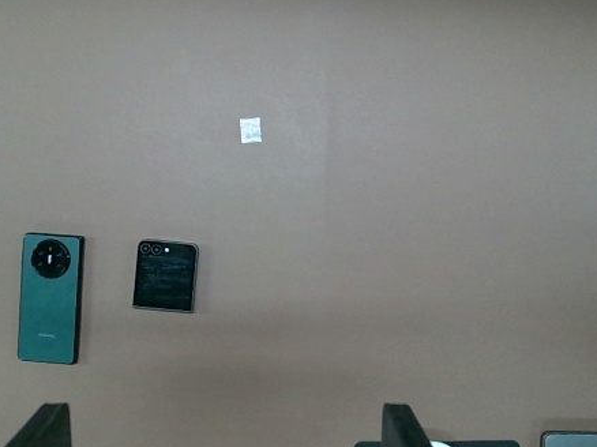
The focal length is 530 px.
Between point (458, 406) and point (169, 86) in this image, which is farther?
point (458, 406)

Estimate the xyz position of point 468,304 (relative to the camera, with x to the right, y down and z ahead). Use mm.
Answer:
(205, 99, 660)

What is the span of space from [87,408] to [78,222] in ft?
0.750

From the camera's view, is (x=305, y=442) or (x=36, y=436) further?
(x=305, y=442)

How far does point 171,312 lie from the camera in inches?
24.95

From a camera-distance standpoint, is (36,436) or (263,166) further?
(263,166)

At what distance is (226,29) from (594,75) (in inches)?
17.51

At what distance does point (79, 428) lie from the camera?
633 millimetres

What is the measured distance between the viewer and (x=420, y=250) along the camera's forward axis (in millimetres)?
652

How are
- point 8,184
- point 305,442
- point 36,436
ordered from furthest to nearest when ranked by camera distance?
point 305,442 > point 8,184 > point 36,436

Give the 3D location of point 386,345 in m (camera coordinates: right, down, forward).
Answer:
(0.106, 0.149, 0.655)

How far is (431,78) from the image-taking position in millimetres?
641

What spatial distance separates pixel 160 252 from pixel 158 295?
0.168 ft

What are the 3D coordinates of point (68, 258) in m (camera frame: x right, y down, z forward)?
(-0.275, 0.042, 0.612)

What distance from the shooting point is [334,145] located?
637mm

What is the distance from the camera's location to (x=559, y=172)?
65.9 centimetres

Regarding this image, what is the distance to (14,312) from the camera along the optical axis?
620mm

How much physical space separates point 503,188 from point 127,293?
1.551 feet

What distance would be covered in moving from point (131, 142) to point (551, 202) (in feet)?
1.680

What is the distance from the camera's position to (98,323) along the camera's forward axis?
0.628 m

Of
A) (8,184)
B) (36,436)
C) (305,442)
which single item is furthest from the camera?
(305,442)

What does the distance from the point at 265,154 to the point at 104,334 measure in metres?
0.293

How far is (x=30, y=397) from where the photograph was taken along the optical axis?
626 mm
